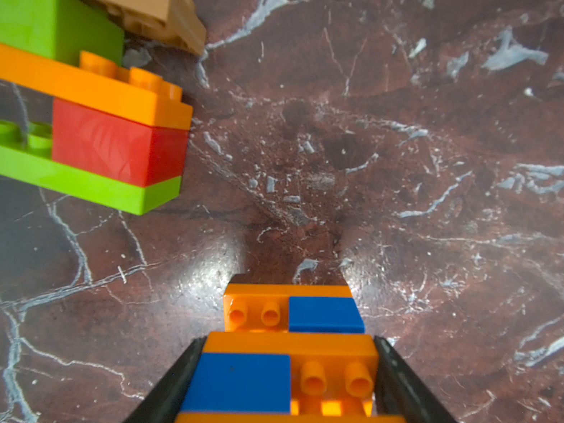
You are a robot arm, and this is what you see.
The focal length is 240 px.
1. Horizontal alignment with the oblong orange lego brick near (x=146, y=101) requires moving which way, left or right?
Left.
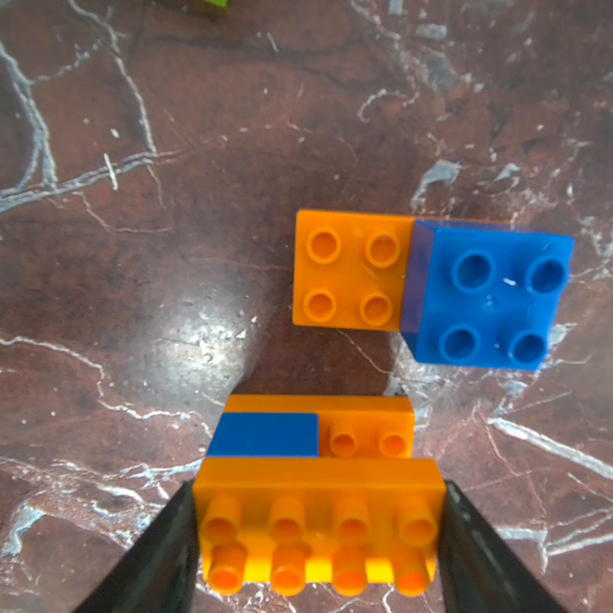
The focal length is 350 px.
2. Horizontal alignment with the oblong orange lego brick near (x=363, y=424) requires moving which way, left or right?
Right.
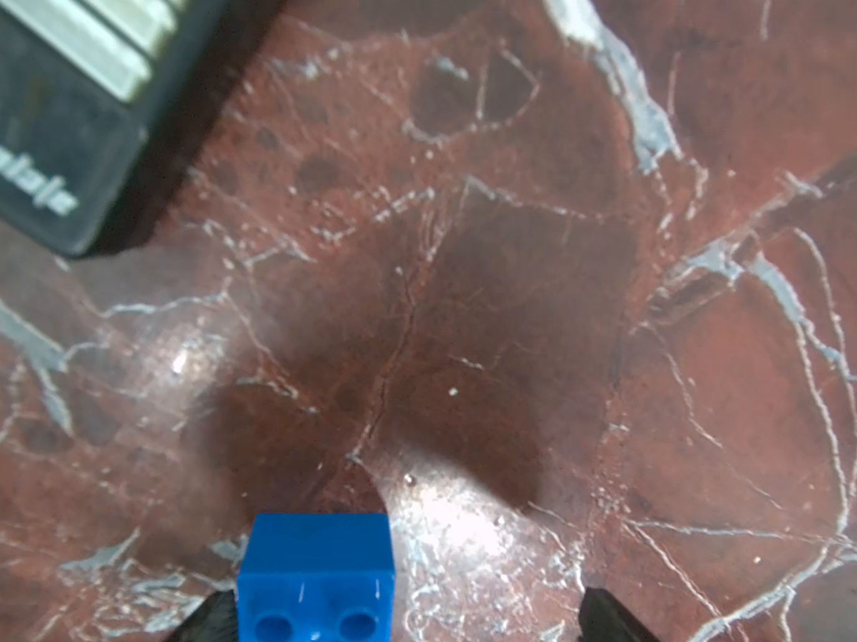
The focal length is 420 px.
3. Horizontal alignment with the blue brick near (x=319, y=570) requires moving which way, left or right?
Left.
